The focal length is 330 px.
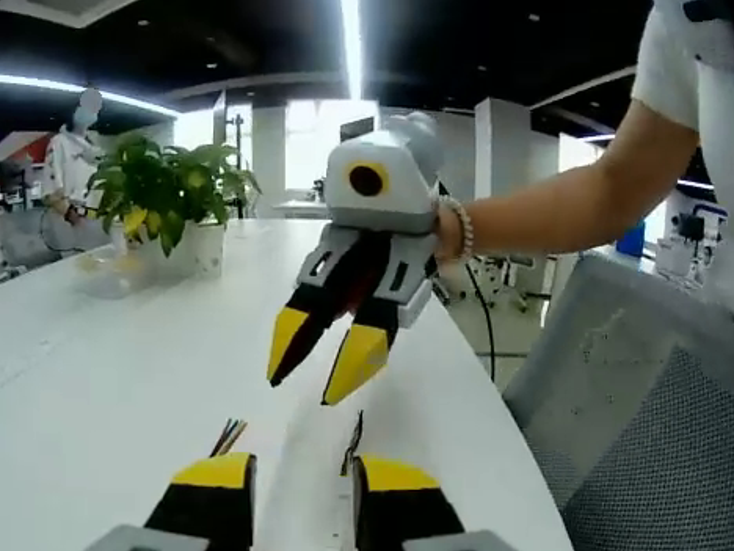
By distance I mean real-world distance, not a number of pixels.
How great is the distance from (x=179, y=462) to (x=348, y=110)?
5.277 meters

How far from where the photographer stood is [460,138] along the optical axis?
191.44 inches

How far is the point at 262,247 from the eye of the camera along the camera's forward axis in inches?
39.53

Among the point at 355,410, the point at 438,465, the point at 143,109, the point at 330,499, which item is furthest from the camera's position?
the point at 143,109

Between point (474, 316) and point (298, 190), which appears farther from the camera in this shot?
point (298, 190)

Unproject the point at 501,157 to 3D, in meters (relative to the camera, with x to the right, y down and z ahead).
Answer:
(1.958, -1.674, 4.261)

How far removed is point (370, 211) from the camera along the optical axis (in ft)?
0.736

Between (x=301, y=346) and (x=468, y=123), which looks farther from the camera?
(x=468, y=123)

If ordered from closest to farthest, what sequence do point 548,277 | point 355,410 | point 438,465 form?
1. point 438,465
2. point 355,410
3. point 548,277

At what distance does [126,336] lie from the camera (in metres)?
0.362

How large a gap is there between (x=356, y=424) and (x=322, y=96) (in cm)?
527.4

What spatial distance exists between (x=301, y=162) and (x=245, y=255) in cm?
424.6

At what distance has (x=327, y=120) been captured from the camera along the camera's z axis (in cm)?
471.5

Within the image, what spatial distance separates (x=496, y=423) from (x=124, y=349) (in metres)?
0.435

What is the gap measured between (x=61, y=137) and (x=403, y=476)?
5.486 ft

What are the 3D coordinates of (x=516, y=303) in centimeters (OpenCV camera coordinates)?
(146.6, 24.4, 298.2)

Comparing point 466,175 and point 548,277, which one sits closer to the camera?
point 548,277

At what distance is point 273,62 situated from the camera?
12.317 ft

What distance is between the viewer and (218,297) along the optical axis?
21.31 inches

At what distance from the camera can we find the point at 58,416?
0.187 meters

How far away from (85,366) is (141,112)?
231.92 inches

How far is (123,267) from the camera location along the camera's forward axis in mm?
546

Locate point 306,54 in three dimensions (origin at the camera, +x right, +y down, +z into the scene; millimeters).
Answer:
(-653, -2949, 3636)
